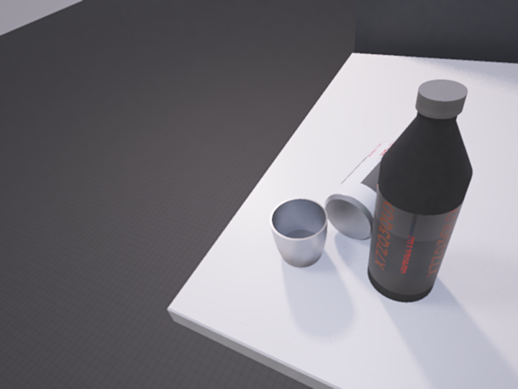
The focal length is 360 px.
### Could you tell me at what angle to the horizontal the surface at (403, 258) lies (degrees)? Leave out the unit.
90

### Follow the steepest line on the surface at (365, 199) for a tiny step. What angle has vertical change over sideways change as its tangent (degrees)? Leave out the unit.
25

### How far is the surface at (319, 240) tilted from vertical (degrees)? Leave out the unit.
3

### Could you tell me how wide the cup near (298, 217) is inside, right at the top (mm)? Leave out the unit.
59

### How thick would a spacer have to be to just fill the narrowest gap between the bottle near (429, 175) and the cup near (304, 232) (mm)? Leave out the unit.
46

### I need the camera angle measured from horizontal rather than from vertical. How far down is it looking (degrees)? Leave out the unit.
43

